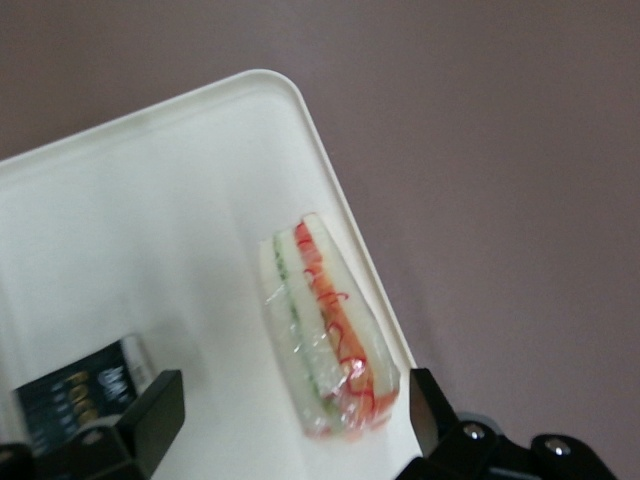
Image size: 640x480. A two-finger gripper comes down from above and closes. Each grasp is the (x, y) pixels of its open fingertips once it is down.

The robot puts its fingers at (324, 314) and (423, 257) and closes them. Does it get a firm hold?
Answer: No

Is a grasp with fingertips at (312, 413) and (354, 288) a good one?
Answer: No

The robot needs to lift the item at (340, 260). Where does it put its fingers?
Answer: [[261, 343], [384, 299]]

